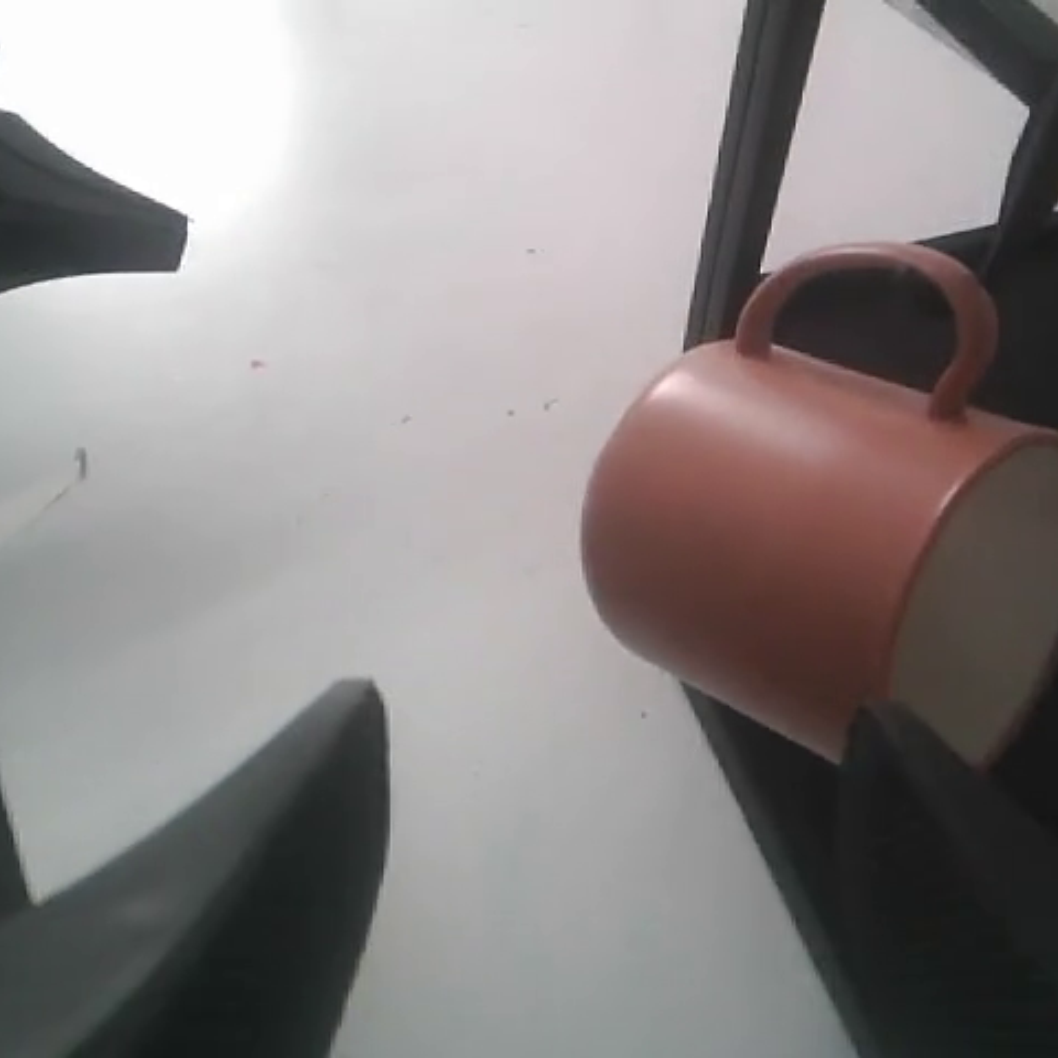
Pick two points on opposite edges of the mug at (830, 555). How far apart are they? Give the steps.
True size: about 10.1 cm
Opposite edges: (739, 710), (985, 294)
Size in pixels = sqrt((985 - 739)^2 + (710 - 294)^2) = 483 px
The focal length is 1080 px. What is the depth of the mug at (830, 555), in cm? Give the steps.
Distance from the camera = focal length * true size / size in pixels = 1080 * 10.1 / 483 = 22.6 cm
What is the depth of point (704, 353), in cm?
26.0
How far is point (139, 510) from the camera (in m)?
0.502
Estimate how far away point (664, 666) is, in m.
0.260
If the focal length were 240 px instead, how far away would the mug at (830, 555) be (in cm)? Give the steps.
Distance from the camera = focal length * true size / size in pixels = 240 * 10.1 / 483 = 5.0 cm
